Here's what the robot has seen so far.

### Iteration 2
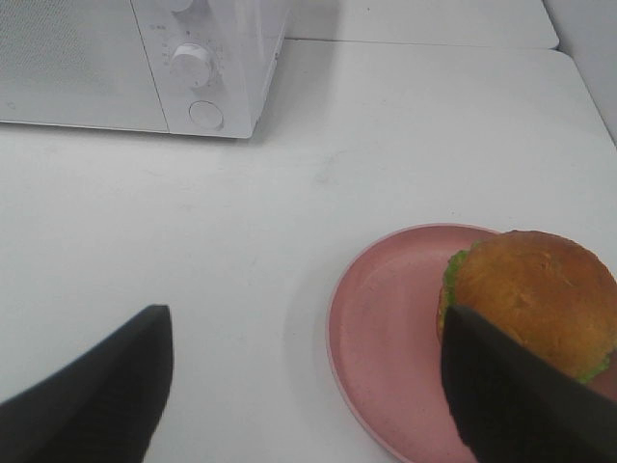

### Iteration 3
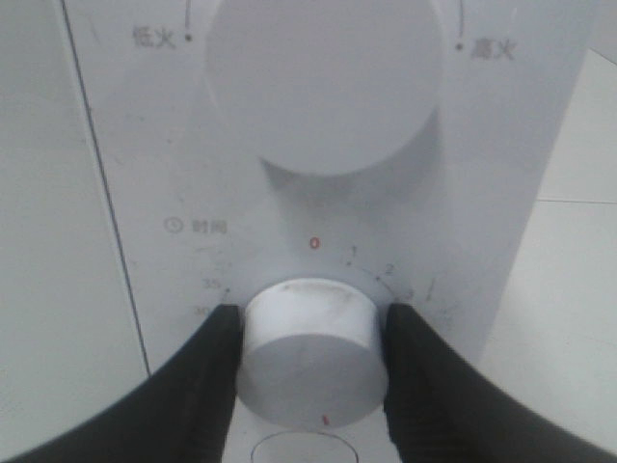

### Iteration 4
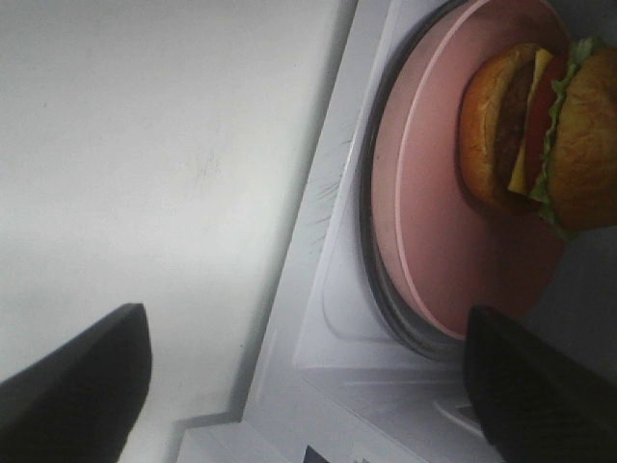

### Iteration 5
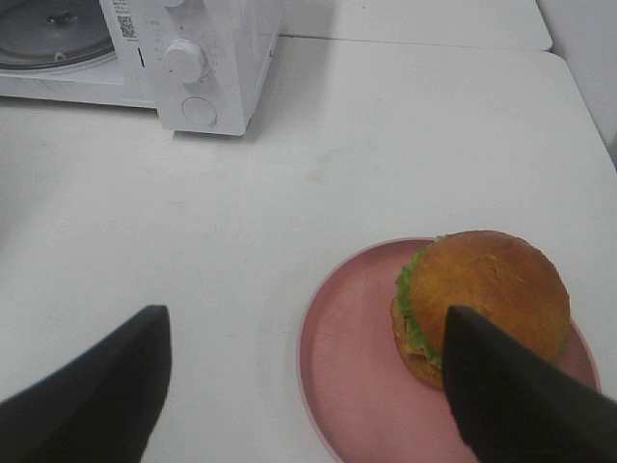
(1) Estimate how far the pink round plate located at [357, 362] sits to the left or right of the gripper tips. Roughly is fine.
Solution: 4cm to the right
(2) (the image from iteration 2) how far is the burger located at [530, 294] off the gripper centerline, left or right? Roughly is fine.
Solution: 14cm to the right
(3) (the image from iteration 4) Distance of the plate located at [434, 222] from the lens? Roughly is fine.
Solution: 30cm
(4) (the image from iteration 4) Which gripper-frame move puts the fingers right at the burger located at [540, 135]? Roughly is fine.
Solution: 12cm to the right, then 2cm up, then 15cm forward
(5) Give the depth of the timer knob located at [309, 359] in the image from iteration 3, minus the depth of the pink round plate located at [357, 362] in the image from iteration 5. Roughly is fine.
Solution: -25cm
